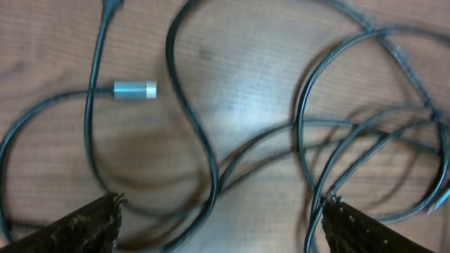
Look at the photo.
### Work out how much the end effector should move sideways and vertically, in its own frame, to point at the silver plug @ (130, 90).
2.7 in to the left, 0.9 in up

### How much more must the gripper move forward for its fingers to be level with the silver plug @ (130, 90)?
3.5 in

